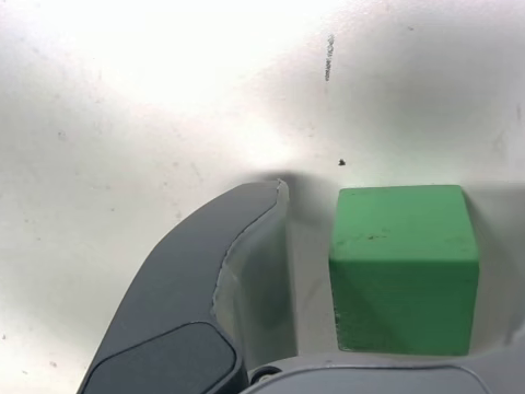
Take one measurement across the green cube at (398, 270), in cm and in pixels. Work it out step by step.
Physical size ≈ 3.8 cm
Endpoints: (330, 270), (478, 270)
Size in the image = 478 - 330 = 148 px
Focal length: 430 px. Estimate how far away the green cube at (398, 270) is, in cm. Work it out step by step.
Distance from the camera = focal length * physical size / size in the image = 430 * 3.8 / 148 = 11.0 cm
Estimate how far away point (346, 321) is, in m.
0.13
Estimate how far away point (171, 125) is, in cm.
14.9
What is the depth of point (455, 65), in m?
0.12
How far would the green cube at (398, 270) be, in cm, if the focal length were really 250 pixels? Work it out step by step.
Distance from the camera = focal length * physical size / size in the image = 250 * 3.8 / 148 = 6.4 cm
